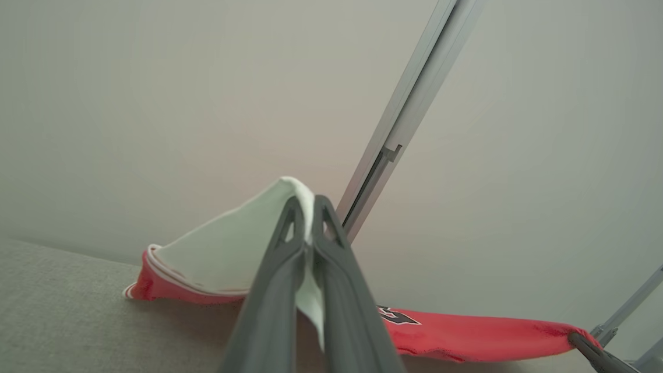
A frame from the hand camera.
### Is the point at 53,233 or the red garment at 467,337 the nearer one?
the red garment at 467,337

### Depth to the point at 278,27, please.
404mm

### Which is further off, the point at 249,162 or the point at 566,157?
the point at 566,157

